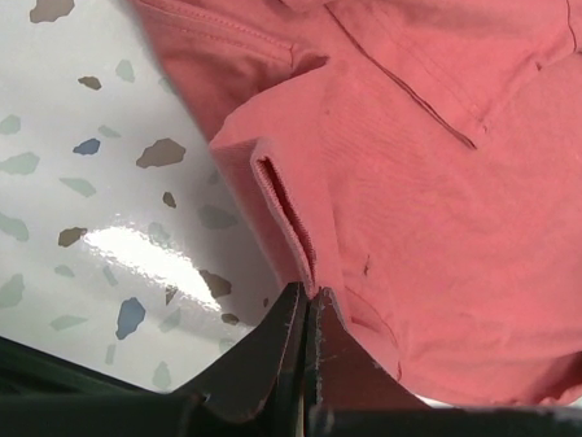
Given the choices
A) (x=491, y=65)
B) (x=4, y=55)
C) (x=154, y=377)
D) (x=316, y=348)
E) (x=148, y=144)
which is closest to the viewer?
(x=316, y=348)

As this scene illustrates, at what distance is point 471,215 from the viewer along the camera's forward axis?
32.4 cm

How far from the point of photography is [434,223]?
31.3 cm

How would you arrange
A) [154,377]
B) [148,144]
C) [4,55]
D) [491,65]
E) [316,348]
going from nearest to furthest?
[316,348] < [4,55] < [148,144] < [154,377] < [491,65]

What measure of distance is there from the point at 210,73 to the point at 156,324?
0.127 metres

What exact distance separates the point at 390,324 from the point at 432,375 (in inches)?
2.39

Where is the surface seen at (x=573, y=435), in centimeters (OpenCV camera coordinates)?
(1.8, 1.4, 3.1)

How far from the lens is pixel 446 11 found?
0.263 meters

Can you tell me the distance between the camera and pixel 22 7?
0.682 ft

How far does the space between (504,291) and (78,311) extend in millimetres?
276

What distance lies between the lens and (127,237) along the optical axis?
0.804 ft

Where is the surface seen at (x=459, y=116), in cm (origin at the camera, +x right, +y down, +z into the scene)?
(10.2, -6.2, 29.6)

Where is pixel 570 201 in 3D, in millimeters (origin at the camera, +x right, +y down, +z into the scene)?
(208, -12, 357)

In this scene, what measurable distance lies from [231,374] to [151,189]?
0.569 ft

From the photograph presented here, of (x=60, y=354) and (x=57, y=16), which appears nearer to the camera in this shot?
(x=57, y=16)

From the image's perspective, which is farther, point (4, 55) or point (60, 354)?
point (60, 354)

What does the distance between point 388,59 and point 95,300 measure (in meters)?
0.193

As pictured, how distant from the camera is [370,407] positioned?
0.109 ft

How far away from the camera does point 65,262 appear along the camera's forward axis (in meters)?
0.238

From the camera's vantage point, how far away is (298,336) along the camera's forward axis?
0.103 metres

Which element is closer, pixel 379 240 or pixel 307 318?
pixel 307 318

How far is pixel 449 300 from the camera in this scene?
0.334 meters

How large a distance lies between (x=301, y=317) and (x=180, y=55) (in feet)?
0.524
